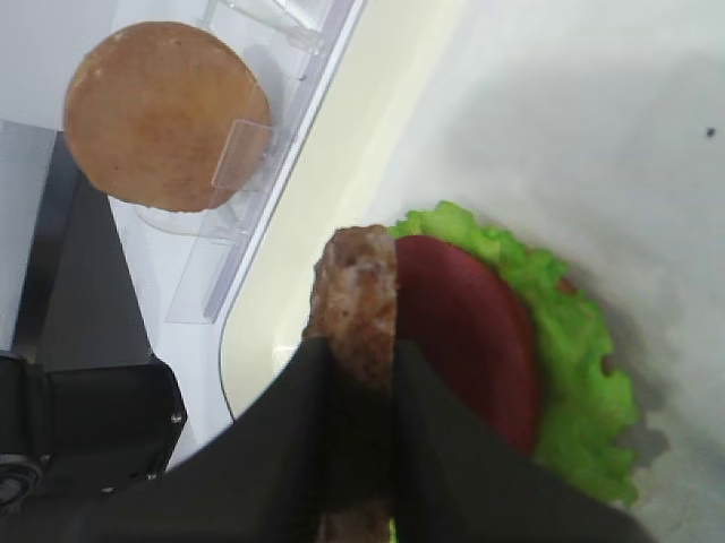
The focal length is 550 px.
Give a pixel on the tomato, and its distance along the optical axis in cm. Not visible? Then just say 'None'.
=> <470, 341>, 14.2 centimeters
